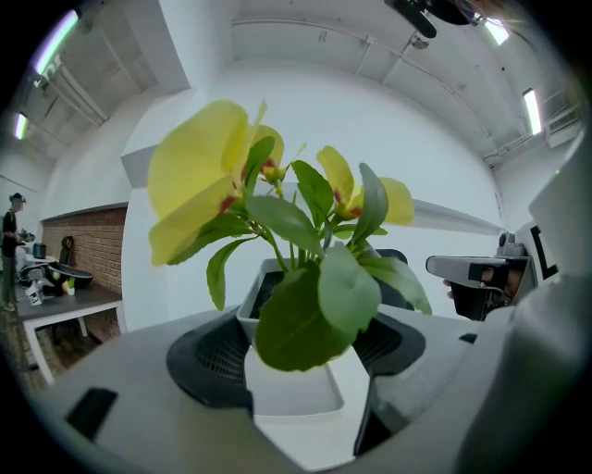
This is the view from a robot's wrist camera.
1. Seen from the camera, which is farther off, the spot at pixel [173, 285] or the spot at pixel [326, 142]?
the spot at pixel [326, 142]
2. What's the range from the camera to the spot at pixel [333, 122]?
77.4 cm
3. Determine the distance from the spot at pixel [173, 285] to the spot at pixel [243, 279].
37.5 cm
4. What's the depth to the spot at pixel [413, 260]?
88.7 cm
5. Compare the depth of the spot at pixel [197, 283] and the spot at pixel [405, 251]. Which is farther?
the spot at pixel [405, 251]
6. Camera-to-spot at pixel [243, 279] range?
74.1 cm
